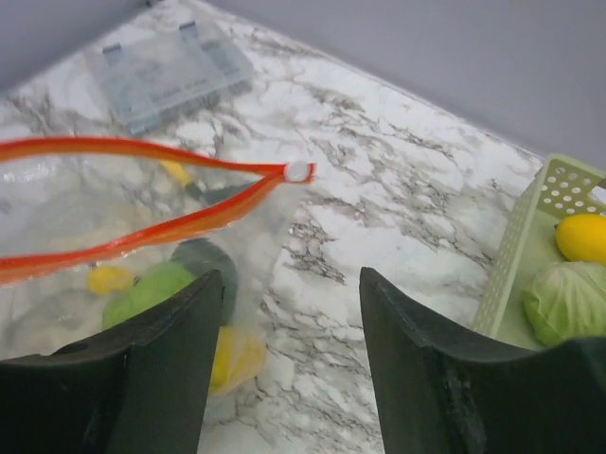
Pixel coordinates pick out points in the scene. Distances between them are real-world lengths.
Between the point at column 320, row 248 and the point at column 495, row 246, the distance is 21.7 centimeters.
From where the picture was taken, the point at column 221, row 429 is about 34.1 centimeters away.
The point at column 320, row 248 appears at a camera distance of 43.9 centimeters.
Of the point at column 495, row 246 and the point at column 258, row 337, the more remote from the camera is the point at column 495, row 246.
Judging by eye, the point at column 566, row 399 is 3.6 centimeters from the camera.
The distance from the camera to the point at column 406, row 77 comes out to 57.8 centimeters.
